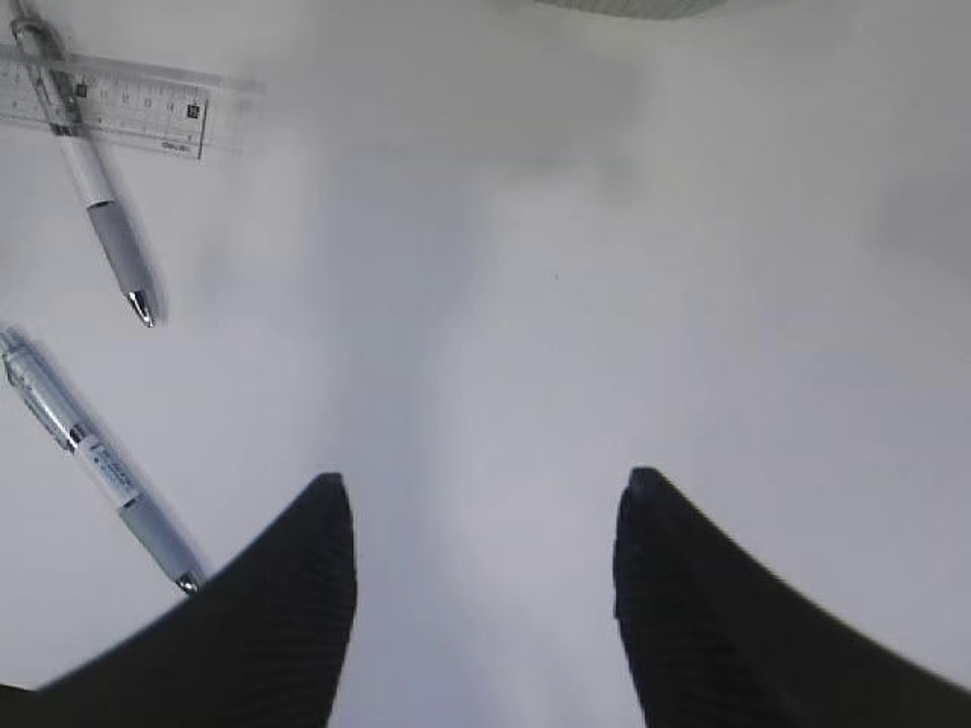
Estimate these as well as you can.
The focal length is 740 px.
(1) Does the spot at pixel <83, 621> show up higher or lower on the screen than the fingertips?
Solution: Lower.
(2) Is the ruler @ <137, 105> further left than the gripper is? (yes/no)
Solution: Yes.
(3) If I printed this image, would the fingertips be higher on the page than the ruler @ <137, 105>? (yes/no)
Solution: No.
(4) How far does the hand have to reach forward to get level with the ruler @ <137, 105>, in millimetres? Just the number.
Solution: 240
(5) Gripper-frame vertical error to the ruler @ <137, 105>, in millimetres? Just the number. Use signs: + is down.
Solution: -30
